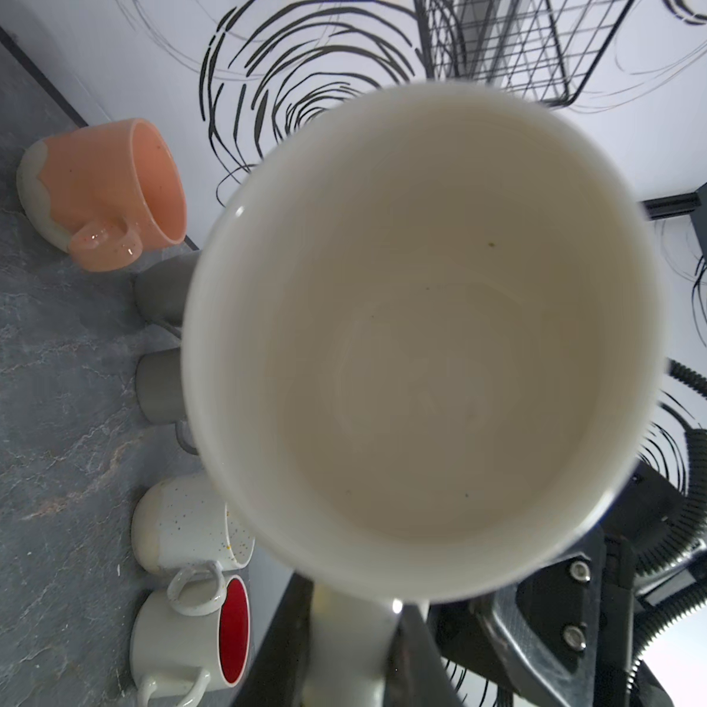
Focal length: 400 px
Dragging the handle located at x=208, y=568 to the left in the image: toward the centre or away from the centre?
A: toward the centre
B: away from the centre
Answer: B
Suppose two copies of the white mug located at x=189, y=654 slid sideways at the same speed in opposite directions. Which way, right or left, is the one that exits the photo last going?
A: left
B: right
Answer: B
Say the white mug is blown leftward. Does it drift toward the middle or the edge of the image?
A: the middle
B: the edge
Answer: B
